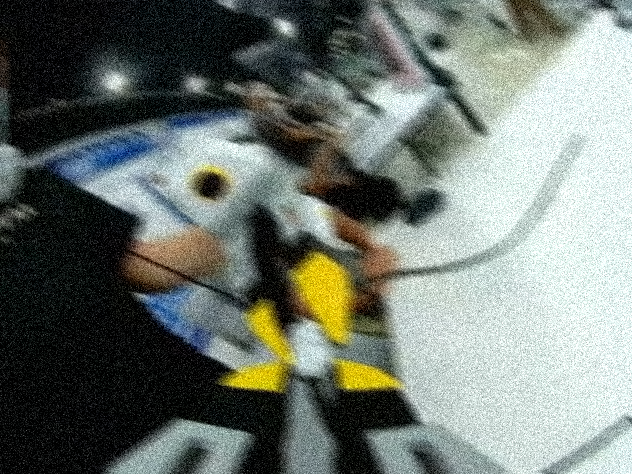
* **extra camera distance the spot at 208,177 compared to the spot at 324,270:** 3.6 cm
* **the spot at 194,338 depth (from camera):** 127.6 cm
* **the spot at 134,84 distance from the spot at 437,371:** 303.5 cm
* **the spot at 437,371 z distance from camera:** 26.3 cm
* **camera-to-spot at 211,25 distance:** 221.0 cm
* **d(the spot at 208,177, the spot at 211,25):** 340.2 cm
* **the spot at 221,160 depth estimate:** 16.9 cm
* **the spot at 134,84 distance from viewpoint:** 185.4 cm
